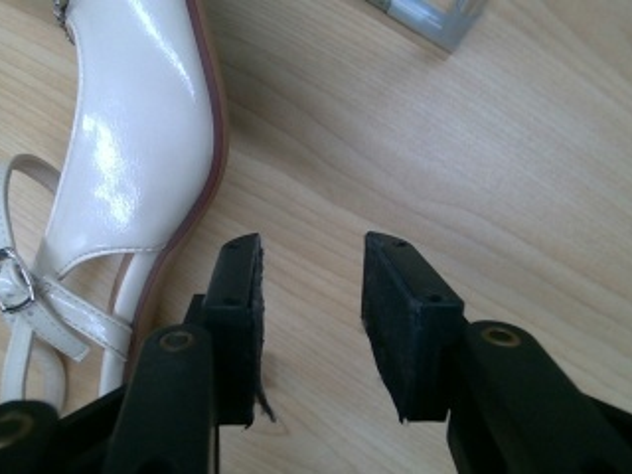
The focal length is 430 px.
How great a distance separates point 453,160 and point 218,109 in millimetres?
117

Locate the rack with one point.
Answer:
(435, 14)

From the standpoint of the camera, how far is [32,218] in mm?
186

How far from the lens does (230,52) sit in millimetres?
195

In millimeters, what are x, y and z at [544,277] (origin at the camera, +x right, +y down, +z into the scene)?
(102, 18, 202)

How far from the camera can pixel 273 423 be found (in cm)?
19.1

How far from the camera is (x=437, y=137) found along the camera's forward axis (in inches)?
7.90

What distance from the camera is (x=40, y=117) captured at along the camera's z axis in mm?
187

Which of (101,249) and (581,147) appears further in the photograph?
(581,147)

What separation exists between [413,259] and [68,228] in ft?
0.333

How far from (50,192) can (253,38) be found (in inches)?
4.63

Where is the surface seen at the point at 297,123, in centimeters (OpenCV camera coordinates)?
(-0.9, -5.2, 19.6)

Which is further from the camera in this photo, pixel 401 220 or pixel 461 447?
pixel 401 220

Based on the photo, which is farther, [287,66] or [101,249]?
[287,66]

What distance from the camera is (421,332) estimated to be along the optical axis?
7.4 centimetres

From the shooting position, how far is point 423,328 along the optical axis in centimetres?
7.4

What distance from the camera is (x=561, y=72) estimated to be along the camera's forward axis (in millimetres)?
206

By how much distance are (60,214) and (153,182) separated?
0.100ft
